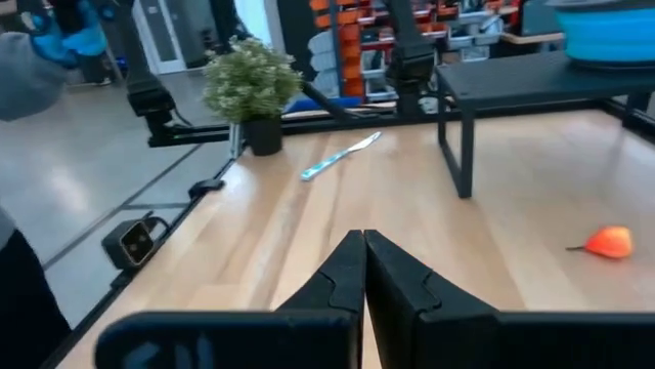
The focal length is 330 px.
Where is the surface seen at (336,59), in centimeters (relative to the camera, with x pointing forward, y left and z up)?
(268.2, -5.8, 102.6)

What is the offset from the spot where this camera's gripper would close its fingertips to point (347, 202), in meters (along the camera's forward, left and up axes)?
(0.367, -0.016, -0.005)

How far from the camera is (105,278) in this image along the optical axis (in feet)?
5.654

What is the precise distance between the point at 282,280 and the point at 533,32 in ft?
7.527

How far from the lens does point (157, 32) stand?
16.403ft

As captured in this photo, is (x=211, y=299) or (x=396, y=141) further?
(x=396, y=141)

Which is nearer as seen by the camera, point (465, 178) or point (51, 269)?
point (465, 178)

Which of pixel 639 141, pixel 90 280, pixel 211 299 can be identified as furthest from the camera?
pixel 90 280

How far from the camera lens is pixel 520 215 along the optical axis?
39.4 cm

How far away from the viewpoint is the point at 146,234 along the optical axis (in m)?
0.419

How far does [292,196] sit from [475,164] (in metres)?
0.293

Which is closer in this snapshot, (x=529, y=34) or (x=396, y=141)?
(x=396, y=141)

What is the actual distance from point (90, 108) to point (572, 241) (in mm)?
6819

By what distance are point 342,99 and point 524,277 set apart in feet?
7.988

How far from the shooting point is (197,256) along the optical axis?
1.350ft

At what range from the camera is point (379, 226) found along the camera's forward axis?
0.417m

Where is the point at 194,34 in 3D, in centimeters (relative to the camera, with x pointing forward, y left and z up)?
(488.4, 200.0, 226.2)

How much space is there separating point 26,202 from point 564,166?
368.0 cm

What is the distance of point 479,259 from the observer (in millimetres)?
342

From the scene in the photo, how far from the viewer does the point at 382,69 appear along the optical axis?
2.293 metres

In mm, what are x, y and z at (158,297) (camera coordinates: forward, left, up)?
(357, 187, -122)

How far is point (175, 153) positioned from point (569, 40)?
345.0 centimetres

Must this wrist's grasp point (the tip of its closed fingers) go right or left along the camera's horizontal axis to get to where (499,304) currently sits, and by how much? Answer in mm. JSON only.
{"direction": "right", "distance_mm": 141}

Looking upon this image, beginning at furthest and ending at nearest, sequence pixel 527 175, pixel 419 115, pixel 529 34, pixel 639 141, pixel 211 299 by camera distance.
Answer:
pixel 529 34 > pixel 419 115 > pixel 639 141 > pixel 527 175 > pixel 211 299

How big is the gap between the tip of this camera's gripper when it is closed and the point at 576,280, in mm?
298

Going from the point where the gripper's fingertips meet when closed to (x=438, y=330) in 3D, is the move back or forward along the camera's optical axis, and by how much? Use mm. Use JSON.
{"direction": "back", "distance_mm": 61}

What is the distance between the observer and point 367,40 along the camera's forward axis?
7.597 feet
